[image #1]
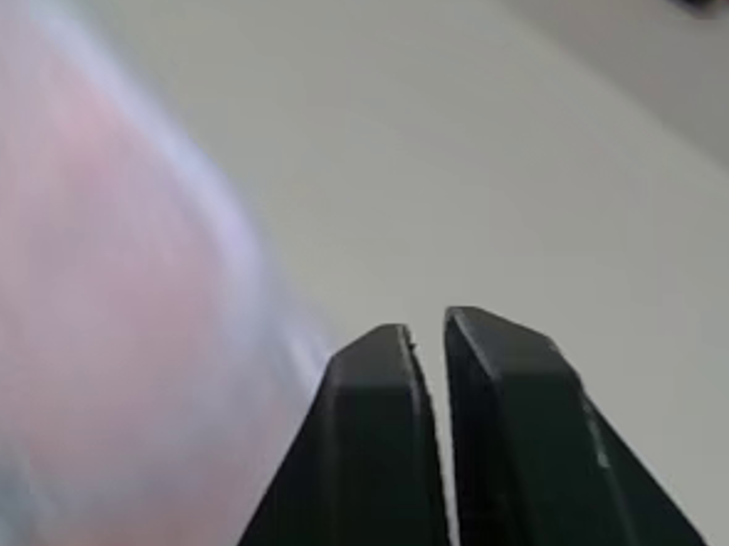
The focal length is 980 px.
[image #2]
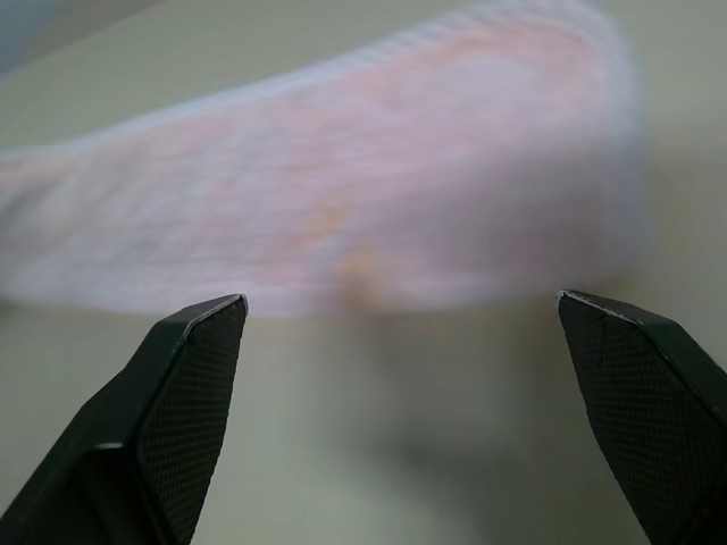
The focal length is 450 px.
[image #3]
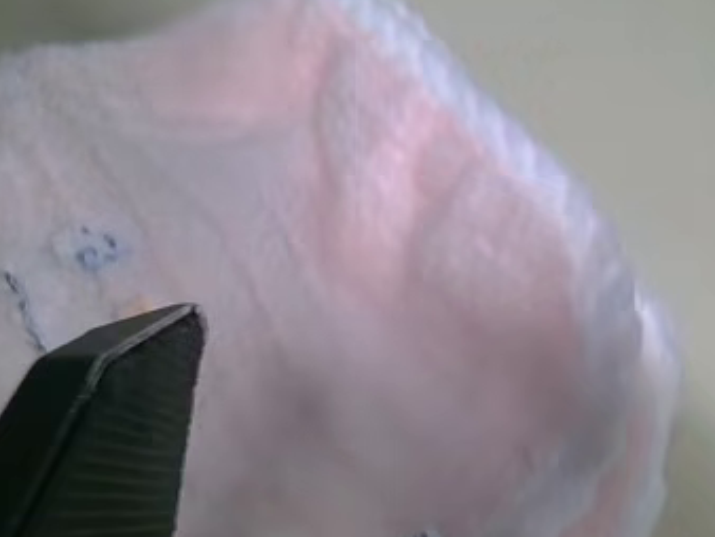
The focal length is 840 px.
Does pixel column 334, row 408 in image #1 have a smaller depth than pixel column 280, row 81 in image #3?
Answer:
Yep
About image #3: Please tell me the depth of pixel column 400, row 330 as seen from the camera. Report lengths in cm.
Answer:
17.7
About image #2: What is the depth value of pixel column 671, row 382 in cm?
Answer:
6.4
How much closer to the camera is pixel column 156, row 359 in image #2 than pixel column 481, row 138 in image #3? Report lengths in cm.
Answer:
11.1
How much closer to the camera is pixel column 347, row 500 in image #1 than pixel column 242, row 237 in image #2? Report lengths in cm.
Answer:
12.5
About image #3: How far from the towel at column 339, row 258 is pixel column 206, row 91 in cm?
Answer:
6.4
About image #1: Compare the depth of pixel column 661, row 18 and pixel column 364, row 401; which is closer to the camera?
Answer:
pixel column 364, row 401
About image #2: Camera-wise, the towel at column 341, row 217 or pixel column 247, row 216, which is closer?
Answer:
towel at column 341, row 217
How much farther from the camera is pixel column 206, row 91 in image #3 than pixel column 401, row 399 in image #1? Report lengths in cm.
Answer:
14.2
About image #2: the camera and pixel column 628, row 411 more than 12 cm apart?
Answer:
Nope
